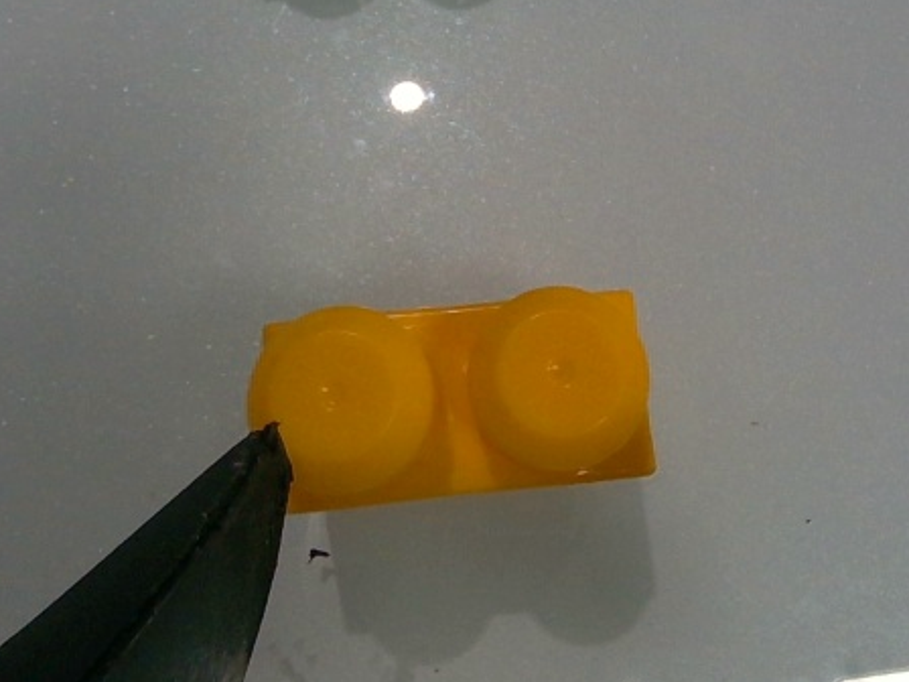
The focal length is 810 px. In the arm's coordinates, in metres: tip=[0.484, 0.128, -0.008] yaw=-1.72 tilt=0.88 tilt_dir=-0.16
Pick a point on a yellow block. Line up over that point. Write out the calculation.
Yellow block: at (455, 398)
Spot straight below the gripper: (578, 431)
Gap right in the picture ≈ -0.018 m
Gap up in the picture ≈ 0.005 m
Picture right, in the arm's axes = (cos(yaw), sin(yaw)) = (cos(-1.72), sin(-1.72)) = (-0.149, -0.989)
Picture up, in the arm's axes = (-sin(yaw), cos(yaw)) = (0.989, -0.149)
Move = gap right * picture right + gap up * picture up = -0.018 * (-0.149, -0.989) + 0.005 * (0.989, -0.149) = (0.008, 0.017) m
New position = tip + move = (0.484, 0.128) + (0.008, 0.017) = (0.492, 0.145) m
Length of the move = sqrt(0.008^2 + 0.017^2) = 0.019 m
Lined up before the move (within 0.02 m)? 0.019 < 0.02, so yes
